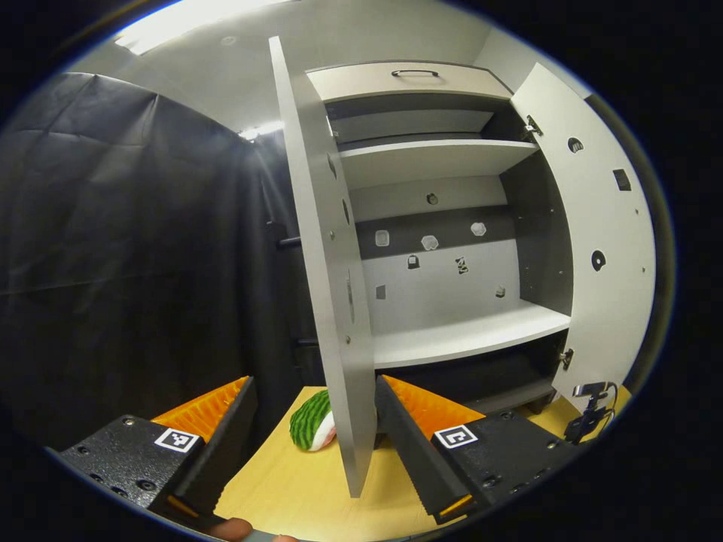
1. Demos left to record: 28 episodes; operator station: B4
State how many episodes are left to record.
There are 28 episodes left to record.
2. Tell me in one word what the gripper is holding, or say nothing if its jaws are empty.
Nothing
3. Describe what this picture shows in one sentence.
A wide-angle view shows a gripper with orange-lined jaws in front of an open white and dark grey cabinet, with a black curtain to the left and a green and white object partly hidden behind the cabinet door.
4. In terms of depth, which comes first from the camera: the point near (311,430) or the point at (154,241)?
the point at (154,241)
